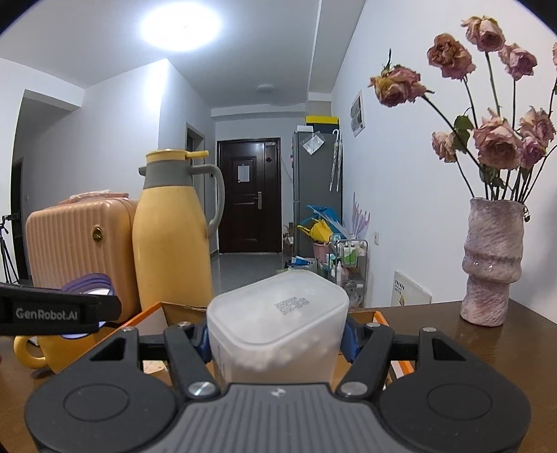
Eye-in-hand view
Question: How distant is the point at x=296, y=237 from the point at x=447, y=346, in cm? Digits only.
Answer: 299.3

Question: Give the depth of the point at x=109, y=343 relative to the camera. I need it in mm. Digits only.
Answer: 71

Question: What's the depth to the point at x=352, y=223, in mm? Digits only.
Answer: 2393

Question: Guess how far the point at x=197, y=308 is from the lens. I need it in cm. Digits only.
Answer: 36.8

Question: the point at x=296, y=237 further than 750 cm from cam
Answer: No

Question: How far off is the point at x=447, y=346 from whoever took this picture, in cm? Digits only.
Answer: 7.1

